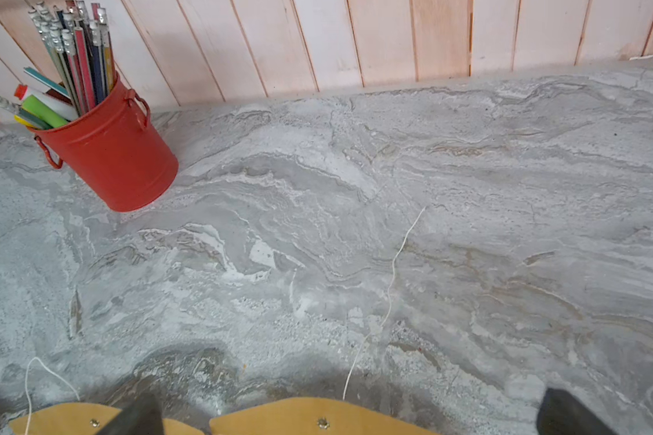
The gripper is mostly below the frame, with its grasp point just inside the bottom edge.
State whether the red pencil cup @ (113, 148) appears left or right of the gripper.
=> left
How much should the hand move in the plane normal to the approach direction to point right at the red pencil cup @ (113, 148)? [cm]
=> left 24.8 cm; down 5.0 cm
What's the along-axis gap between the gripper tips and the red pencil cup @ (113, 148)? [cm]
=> 30.7 cm
